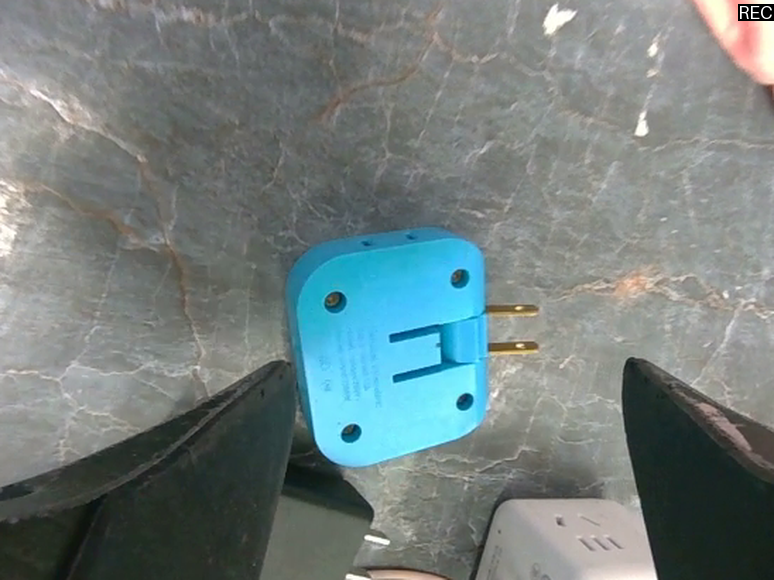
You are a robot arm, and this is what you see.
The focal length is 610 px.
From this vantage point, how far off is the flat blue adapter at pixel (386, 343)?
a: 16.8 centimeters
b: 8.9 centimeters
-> a
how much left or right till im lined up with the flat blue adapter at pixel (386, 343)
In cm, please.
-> left by 1.9 centimeters
